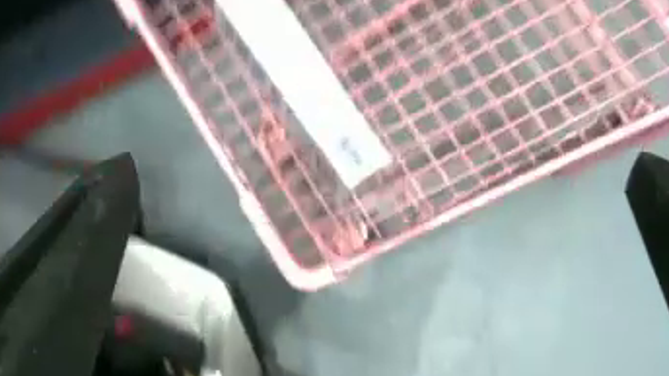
From the camera, how far is the white box @ (302, 73)? Report lengths in inches. Format: JSON Answer: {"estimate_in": 20.7}
Please tell me the depth of point (434, 330) as seen from the camera. Report lengths in inches. Format: JSON Answer: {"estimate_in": 43.9}
what depth is point (88, 320) at
Report lengths in inches. Format: JSON Answer: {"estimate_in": 4.0}
Check whether the distance from the camera to point (146, 141) exceeds 37 inches. Format: JSON Answer: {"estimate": true}
